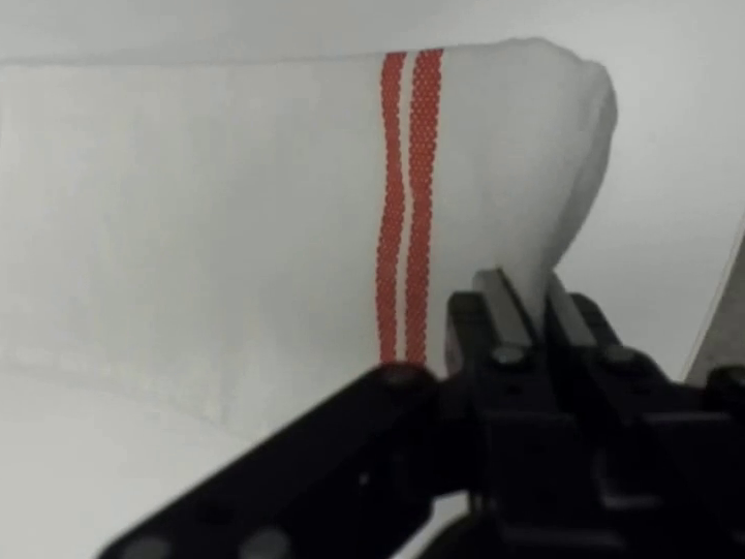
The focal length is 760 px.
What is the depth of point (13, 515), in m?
0.385
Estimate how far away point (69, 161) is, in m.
0.346
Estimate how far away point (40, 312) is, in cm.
36.1
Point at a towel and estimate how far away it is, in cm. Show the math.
Location: (193, 235)
Endpoints: (160, 65), (169, 403)
Apparent span = sqrt((169 - 160)**2 + (403 - 65)**2) = 338 px
Physical span ~ 15.2 cm
Distance = focal length * physical span / apparent span = 760 * 15.2 / 338 = 34.2 cm
